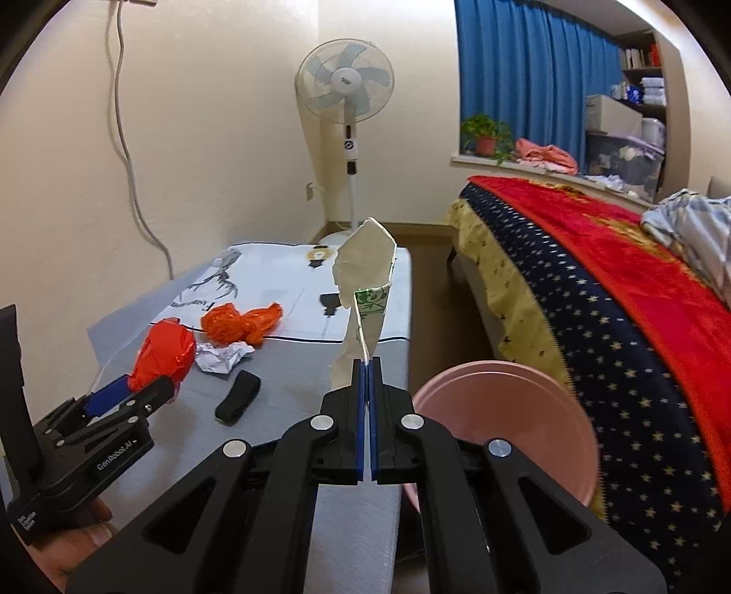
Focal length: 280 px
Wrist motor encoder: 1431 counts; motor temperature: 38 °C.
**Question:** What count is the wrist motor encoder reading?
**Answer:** 1431 counts

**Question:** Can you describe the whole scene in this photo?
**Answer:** A gripper is holding a pale, crumpled wrapper or piece of paper above a grey surface with crumpled litter and a small black object on it. Another robot gripper, partly in view at the left, holds something red. Behind them are a pedestal fan, a round pink container, a bed with a red and navy starry cover, and a blue curtain.

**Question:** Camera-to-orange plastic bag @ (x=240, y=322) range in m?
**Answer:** 0.366 metres

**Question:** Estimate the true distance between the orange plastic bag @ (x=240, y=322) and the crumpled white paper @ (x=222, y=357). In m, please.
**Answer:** 0.058 metres

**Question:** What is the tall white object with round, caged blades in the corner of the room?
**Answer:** A pedestal fan

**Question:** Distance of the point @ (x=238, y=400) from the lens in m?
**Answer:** 0.282 metres

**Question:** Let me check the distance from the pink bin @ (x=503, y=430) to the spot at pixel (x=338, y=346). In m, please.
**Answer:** 0.285 metres

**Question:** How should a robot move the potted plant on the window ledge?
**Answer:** Grip it by the pot rather than the leaves, and keep it upright.

